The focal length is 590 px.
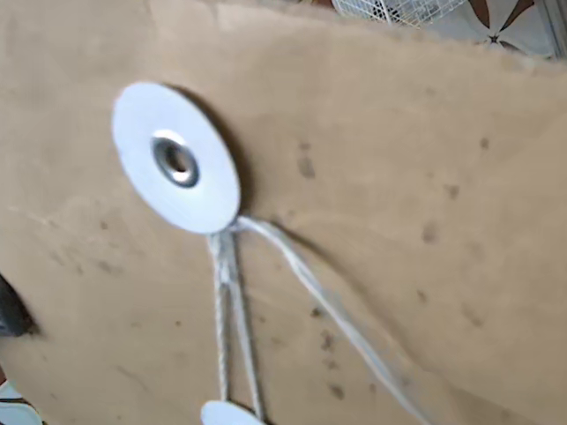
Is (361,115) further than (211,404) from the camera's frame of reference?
No

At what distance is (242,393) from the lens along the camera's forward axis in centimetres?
12.5

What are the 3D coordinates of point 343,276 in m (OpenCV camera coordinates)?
(0.009, 0.009, 0.087)

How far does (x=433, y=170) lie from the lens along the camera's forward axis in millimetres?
69

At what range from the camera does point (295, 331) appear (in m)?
0.100

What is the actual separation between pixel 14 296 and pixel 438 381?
11.9 cm

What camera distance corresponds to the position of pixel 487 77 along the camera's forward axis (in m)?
0.059

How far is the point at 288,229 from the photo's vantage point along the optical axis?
8.7 centimetres

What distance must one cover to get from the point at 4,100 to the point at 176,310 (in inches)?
1.79

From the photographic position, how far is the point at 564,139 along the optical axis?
0.187ft

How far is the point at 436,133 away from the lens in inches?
2.60

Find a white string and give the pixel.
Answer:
(352, 332)

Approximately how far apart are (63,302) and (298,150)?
9.3cm

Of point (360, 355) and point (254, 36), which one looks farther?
point (360, 355)

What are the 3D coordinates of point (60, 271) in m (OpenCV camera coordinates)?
(-0.047, 0.012, 0.141)

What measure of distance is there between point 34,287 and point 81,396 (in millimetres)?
45

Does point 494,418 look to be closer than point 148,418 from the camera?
Yes

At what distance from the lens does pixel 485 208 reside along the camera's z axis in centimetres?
6.7
